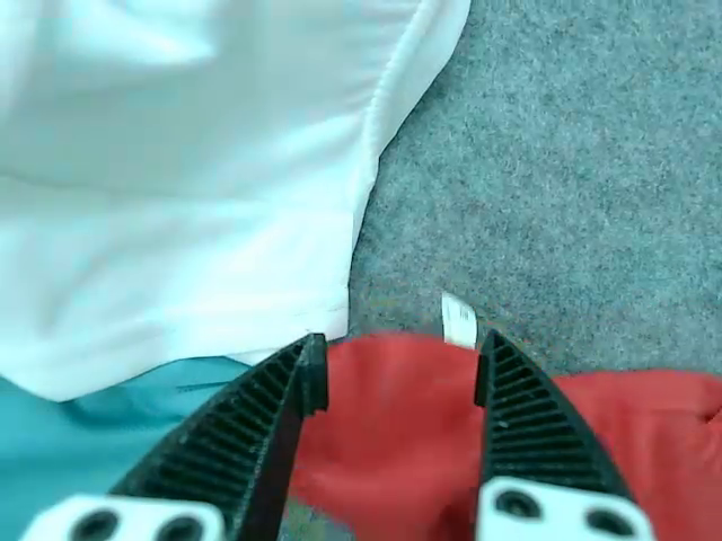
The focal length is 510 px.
Please verify whether the lens is less than 10 centimetres from the teal shirt seen at (114, 451). (Y/N)
N.
Tell me the distance from the viewpoint to the white shirt seen at (170, 169). Reply in plain English.
It's roughly 13.8 centimetres from the lens.
depth of the point at (239, 420)
Reply in plain English.
Depth: 9.9 centimetres.
